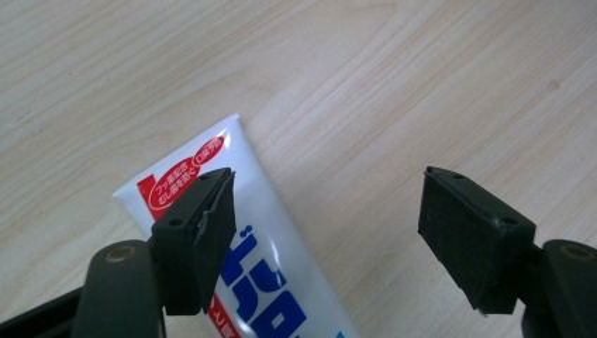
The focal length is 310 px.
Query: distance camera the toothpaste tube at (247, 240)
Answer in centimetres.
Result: Approx. 11.3 centimeters
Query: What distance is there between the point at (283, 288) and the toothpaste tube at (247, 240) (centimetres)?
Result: Approx. 2.2 centimeters
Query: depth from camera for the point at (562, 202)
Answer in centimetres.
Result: Approx. 15.1 centimeters
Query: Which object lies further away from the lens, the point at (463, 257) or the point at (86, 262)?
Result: The point at (86, 262)
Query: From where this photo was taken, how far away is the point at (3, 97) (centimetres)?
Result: Approx. 14.0 centimeters
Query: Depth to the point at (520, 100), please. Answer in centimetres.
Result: Approx. 15.8 centimeters
